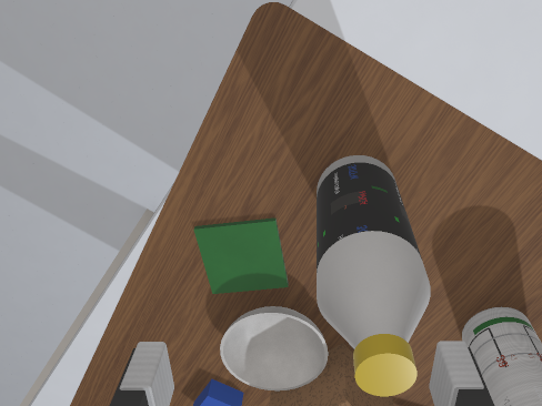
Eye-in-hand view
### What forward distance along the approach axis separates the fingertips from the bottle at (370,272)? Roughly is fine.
about 10 cm

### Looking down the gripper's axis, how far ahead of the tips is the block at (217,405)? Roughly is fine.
about 23 cm

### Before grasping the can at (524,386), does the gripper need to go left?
no

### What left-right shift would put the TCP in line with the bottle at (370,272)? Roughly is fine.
right by 4 cm

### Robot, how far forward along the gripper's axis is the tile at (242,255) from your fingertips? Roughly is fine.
about 24 cm

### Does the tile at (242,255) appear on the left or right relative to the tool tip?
left

